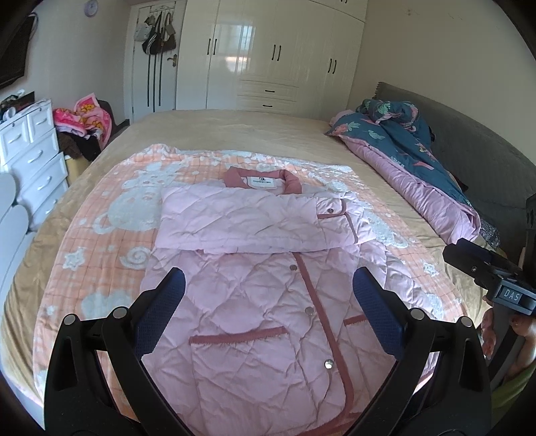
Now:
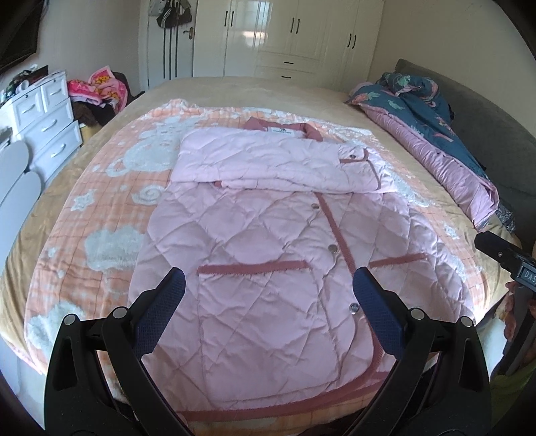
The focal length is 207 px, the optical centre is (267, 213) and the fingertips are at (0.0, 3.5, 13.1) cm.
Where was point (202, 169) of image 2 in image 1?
[184, 238]
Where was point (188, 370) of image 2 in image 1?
[191, 420]
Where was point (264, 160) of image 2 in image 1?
[243, 228]
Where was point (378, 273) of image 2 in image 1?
[351, 330]
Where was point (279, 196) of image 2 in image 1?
[258, 259]
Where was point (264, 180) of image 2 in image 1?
[243, 247]
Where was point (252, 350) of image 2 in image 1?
[241, 404]
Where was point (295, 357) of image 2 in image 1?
[277, 407]
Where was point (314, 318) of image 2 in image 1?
[292, 377]
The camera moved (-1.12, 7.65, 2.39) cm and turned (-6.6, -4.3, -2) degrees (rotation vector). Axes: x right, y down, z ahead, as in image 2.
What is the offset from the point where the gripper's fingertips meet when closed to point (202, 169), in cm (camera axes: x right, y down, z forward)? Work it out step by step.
Same point in image 1: (184, 238)
Lens distortion: too large to triangulate
Depth by eye: about 34.7 cm
Right of the camera: about -11.5 cm
Down from the camera: about -7.7 cm
Offset = (right, down, depth) - fingertips = (-11.5, -7.7, 34.7) - (0.0, 3.5, 13.1) = (-11.5, -11.2, 21.6) cm
Between the fingers? no
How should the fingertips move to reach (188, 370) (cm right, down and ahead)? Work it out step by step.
Same point in image 1: (191, 420)
Lens distortion: too large to triangulate
Depth by eye: about 15.6 cm
Right of the camera: about -8.2 cm
Down from the camera: about 16.2 cm
Offset = (right, down, depth) - fingertips = (-8.2, 16.2, 15.6) - (0.0, 3.5, 13.1) = (-8.2, 12.7, 2.5) cm
Between the fingers? no
